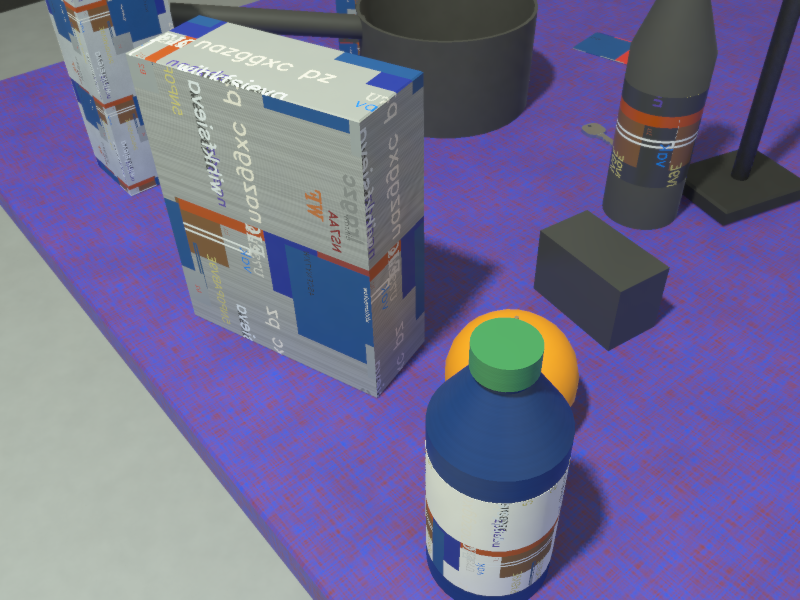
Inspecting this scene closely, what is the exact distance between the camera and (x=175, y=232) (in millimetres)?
519

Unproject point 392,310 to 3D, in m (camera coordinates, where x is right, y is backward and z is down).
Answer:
(-0.005, -0.481, 0.006)

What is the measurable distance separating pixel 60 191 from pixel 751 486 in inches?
23.16

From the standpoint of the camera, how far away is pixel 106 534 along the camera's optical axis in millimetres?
1342

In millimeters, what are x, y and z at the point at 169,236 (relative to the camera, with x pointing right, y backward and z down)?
(-186, -641, -51)

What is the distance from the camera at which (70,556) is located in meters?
1.312

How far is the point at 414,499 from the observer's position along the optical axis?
450 mm

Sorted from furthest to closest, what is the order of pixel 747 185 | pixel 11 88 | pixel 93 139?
pixel 11 88, pixel 93 139, pixel 747 185

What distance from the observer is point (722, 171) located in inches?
26.21

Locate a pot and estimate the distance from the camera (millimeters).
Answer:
(452, 70), 698 millimeters

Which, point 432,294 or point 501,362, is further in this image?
point 432,294

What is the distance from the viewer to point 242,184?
17.77 inches

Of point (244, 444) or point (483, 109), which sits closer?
point (244, 444)

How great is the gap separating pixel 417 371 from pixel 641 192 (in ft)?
0.769

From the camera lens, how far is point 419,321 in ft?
1.720

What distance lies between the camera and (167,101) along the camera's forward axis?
1.455ft

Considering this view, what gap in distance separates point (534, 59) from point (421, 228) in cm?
46.6

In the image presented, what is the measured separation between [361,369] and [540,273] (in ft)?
0.513

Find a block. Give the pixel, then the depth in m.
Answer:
(599, 279), 0.512 m
